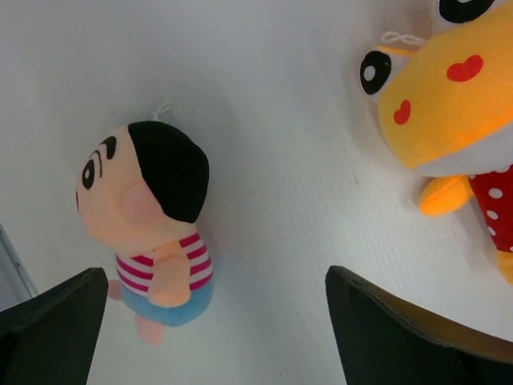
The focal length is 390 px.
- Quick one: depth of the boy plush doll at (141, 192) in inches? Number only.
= 9.8
